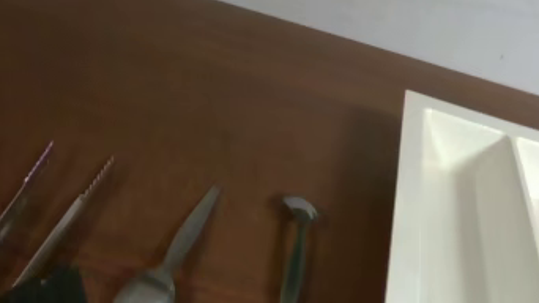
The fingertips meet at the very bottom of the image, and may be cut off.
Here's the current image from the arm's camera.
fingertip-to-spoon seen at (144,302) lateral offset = Left by 3.7 in
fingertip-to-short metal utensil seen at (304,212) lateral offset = Left by 0.8 in
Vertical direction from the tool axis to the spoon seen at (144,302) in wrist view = Down
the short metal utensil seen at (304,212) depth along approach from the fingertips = 8.4 in
